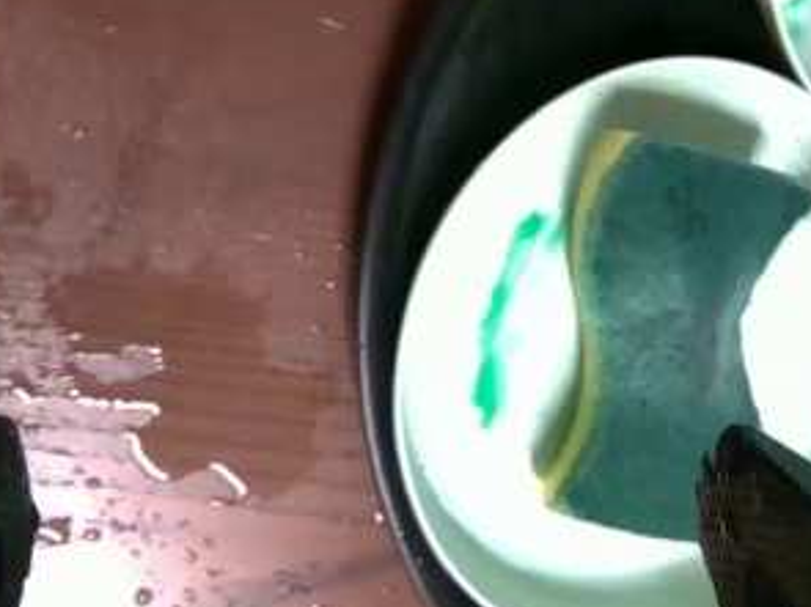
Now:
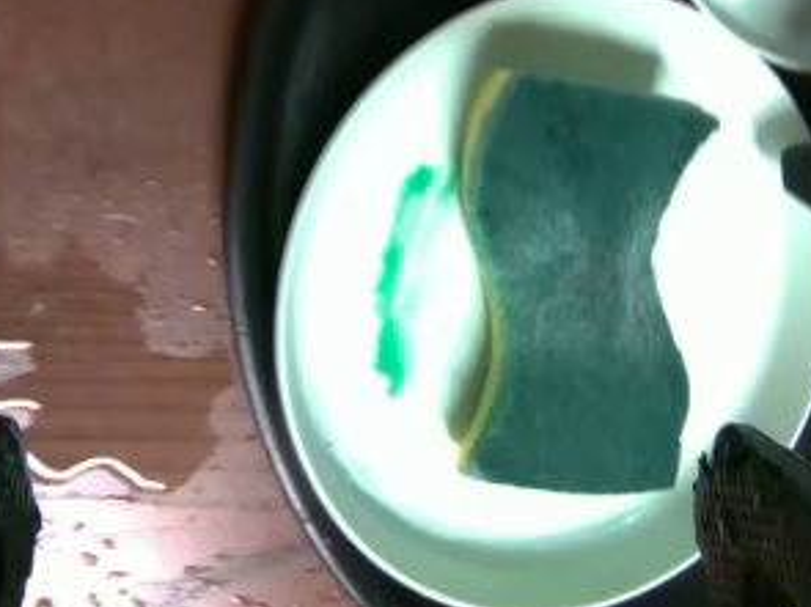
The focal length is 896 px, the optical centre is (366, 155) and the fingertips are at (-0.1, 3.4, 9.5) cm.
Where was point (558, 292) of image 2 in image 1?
[658, 345]
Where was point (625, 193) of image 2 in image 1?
[730, 258]
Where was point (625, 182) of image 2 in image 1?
[731, 248]
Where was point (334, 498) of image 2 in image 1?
[427, 518]
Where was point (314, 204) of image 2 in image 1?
[440, 240]
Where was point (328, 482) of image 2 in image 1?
[422, 501]
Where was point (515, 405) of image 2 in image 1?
[605, 449]
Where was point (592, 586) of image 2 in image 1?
out of view
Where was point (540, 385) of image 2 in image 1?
[632, 433]
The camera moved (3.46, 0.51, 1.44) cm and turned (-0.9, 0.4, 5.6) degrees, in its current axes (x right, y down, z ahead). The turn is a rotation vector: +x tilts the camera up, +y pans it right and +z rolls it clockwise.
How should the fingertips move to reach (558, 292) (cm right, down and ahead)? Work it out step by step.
In image 1: (658, 345)
Lens distortion: small
Without the rotation = (658, 345) rotated by (0.9, -0.4, -5.6) degrees = (667, 301)
Shift in x = 667 − 558 = 109 px
Pixels from centre = 667 − 366 = 301 px
Depth = (focal length × move right − pixels from centre × move ahead) / shift = (896 × 3.46 − 301 × 1.44) / 109 = (3100.16 − 433.44) / 109 = 2666.72 / 109 = 24.5 cm
Right of the camera = (x − centre x) × depth / focal length = (558 − 366) × 24.5 / 896 = 5.2 cm
Down from the camera = (y − centre y) × depth / focal length = (292 − 155) × 24.5 / 896 = 3.7 cm
From the fingertips = (right, down, depth) − fingertips = (5.2, 3.7, 24.5) − (-0.1, 3.4, 9.5) = (5.3, 0.3, 15.0) cm
Would closing now pinch that exact spot? no
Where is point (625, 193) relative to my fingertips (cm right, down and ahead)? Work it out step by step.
In image 1: (730, 258)
Lens distortion: small
Without the rotation = (730, 258) rotated by (0.9, -0.4, -5.6) degrees = (730, 208)
Shift in x = 730 − 625 = 105 px
Pixels from centre = 730 − 366 = 364 px
Depth = (focal length × move right − pixels from centre × move ahead) / shift = (896 × 3.46 − 364 × 1.44) / 105 = (3100.16 − 524.16) / 105 = 2576 / 105 = 24.5 cm
Right of the camera = (x − centre x) × depth / focal length = (625 − 366) × 24.5 / 896 = 7.1 cm
Down from the camera = (y − centre y) × depth / focal length = (193 − 155) × 24.5 / 896 = 1.0 cm
From the fingertips = (right, down, depth) − fingertips = (7.1, 1.0, 24.5) − (-0.1, 3.4, 9.5) = (7.2, -2.4, 15.0) cm
Would closing now pinch that exact spot? no
